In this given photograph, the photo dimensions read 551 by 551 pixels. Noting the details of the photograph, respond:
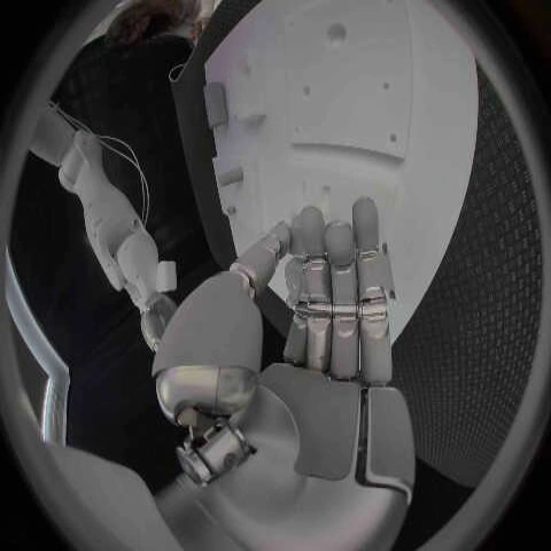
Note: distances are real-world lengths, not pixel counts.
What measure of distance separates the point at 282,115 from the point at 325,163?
6.6 centimetres

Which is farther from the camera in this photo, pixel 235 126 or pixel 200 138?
pixel 200 138

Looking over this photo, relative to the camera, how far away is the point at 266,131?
6.24 inches

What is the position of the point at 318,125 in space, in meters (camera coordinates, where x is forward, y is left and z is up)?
(0.110, -0.036, 0.105)

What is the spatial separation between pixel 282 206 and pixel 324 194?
70mm

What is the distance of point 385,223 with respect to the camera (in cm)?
11.0

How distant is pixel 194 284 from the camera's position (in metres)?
1.195

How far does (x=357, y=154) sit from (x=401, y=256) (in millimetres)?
79

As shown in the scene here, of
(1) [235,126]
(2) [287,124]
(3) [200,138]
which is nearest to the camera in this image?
(2) [287,124]

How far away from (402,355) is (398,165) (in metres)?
0.166

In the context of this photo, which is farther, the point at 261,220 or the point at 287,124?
the point at 261,220

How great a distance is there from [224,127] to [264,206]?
0.143 m

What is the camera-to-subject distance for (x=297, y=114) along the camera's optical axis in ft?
0.388

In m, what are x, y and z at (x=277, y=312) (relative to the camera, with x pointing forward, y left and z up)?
(0.372, 0.001, -0.073)

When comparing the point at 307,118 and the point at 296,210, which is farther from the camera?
the point at 296,210

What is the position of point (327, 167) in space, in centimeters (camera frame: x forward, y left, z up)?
(12.0, -4.4, 7.6)

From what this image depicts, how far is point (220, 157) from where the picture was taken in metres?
0.241

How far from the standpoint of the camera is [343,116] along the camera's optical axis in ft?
0.302

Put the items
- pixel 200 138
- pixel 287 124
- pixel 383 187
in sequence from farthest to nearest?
pixel 200 138, pixel 287 124, pixel 383 187

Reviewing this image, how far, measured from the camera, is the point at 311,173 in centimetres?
13.6

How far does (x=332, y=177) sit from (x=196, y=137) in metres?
0.406

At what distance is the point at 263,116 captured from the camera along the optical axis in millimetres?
151

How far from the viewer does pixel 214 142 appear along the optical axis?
0.270m
